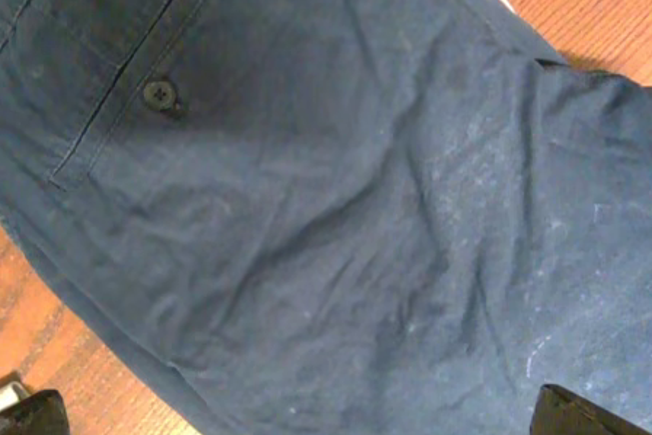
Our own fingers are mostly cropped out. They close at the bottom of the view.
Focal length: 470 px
how much distance between gripper fingers and the navy cloth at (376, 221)
About 0.168 m.
Determine, in the wrist camera frame, whether the TCP must shift up or down to point straight at the dark button.
Up.
what is distance of the dark button to the camera
About 0.236 m.
